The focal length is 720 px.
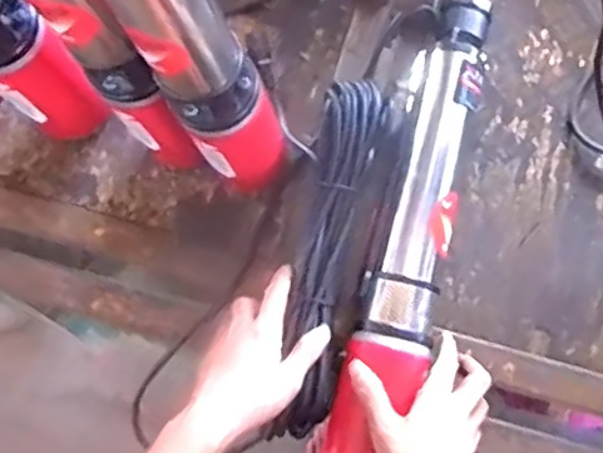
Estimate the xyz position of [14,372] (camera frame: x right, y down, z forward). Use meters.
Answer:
(-0.613, 0.309, 1.680)

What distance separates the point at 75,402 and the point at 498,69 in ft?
4.04

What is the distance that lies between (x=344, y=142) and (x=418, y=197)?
0.295ft

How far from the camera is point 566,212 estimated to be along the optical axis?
2.372ft

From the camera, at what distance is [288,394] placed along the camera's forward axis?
23.96 inches

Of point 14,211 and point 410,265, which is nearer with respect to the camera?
point 410,265

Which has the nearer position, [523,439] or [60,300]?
[523,439]

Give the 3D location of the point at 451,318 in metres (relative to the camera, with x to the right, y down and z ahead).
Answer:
(0.150, 0.090, 0.711)

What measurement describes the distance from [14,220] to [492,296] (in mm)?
496

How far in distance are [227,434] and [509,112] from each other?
43.2cm

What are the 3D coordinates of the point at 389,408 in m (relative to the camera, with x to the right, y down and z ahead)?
(0.073, 0.147, 0.596)

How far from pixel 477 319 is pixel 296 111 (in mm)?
291

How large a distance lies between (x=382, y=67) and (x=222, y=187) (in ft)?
0.73

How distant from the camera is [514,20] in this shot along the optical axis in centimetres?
77.3

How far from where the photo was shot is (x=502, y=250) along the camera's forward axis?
0.72 m

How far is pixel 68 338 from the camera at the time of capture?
162.7 cm

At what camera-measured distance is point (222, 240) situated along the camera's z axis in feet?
2.51

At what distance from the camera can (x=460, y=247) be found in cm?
71.9

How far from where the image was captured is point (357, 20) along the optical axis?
0.79 meters

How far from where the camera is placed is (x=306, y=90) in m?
0.78

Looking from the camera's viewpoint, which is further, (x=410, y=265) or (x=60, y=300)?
(x=60, y=300)
